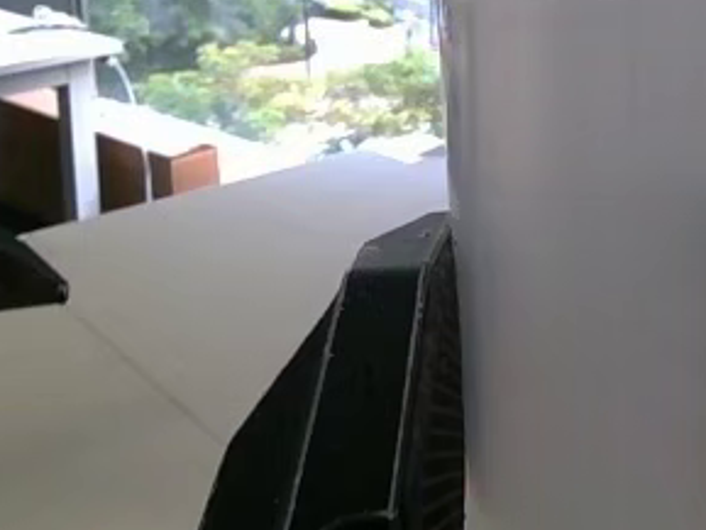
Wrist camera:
**Question:** Are the camera and point (482, 299) less than 1.7 inches apart?
**Answer:** No

**Question:** How far away from the viewer does point (409, 269) sit in inches? Answer in a sentence.
**Answer:** In camera coordinates, point (409, 269) has a depth of 3 inches.

**Question:** Depth reading at point (528, 111) in inches? Answer in a sentence.
**Answer:** Looking through the camera, point (528, 111) is about 3 inches away.

**Question:** Estimate how far from the lens point (509, 526) is. Report lengths in inches. Answer in a sentence.
**Answer:** The distance between the camera and point (509, 526) comes out to 4 inches.

